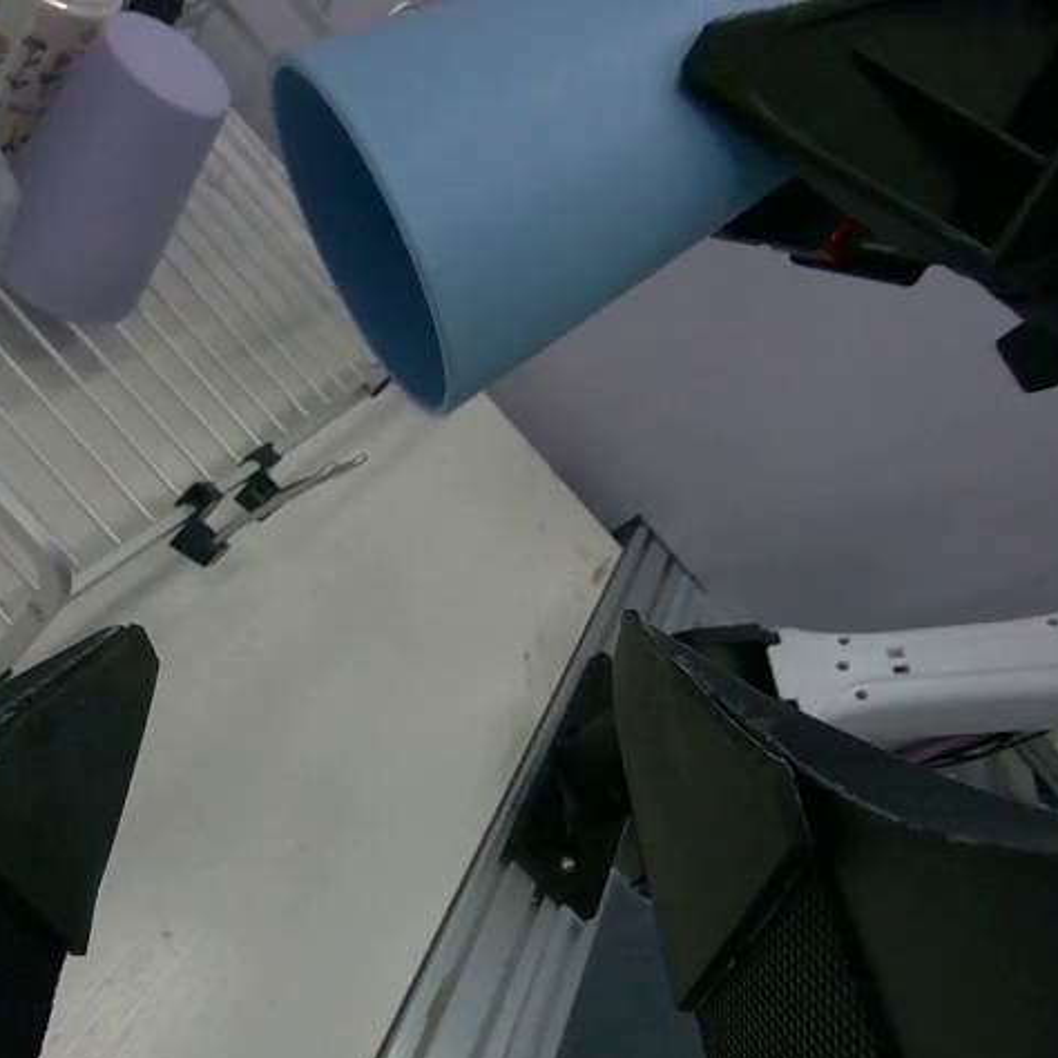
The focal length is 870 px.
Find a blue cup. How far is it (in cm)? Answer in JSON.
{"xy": [503, 161], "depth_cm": 16.8}
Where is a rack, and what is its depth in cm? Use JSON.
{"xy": [56, 447], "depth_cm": 45.4}
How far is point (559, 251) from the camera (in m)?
0.179
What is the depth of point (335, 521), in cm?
56.6
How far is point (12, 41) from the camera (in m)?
0.379
